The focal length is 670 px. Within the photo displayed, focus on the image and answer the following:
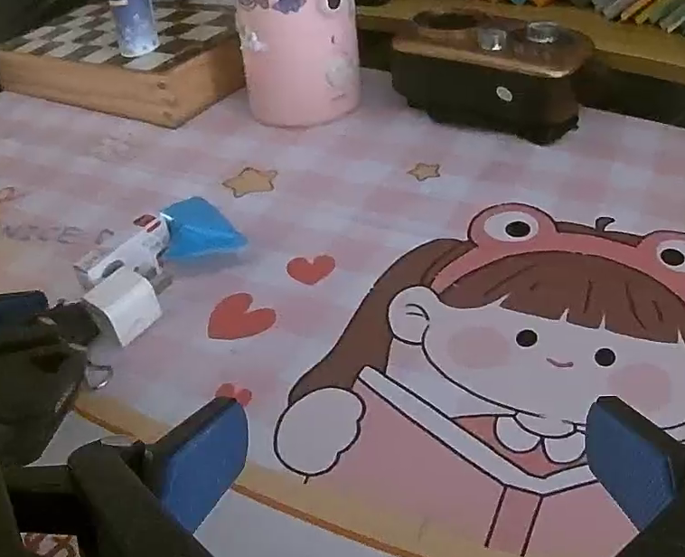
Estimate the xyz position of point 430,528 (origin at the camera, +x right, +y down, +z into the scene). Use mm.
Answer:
(31, 94, 239)

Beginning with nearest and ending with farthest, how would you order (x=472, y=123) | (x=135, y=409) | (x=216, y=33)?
(x=135, y=409) < (x=472, y=123) < (x=216, y=33)

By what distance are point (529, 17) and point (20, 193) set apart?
434mm

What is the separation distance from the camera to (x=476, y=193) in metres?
0.401

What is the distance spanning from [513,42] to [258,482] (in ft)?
1.099

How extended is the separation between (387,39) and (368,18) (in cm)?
2.7

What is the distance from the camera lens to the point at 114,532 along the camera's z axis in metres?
0.071

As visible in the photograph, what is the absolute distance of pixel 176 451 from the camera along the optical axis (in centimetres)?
10.8

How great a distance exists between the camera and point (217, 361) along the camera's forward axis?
1.042 ft

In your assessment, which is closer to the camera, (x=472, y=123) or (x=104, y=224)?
(x=104, y=224)

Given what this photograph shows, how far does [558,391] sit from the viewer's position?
11.02 inches

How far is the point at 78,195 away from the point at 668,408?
394 millimetres

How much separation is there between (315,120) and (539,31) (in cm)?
17.4

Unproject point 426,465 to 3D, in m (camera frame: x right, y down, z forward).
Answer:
(0.032, 0.075, 0.262)

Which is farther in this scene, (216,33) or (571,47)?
(216,33)

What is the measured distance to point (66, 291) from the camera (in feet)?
1.212

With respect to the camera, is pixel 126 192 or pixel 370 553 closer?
pixel 370 553

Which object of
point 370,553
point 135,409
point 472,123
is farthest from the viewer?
point 472,123

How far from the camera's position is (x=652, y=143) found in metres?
0.427

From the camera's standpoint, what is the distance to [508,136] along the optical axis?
449 mm

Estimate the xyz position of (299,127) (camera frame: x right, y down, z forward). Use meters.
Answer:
(-0.033, -0.110, 0.487)

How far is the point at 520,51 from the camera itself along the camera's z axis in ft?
1.376

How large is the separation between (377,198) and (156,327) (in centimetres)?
15.4
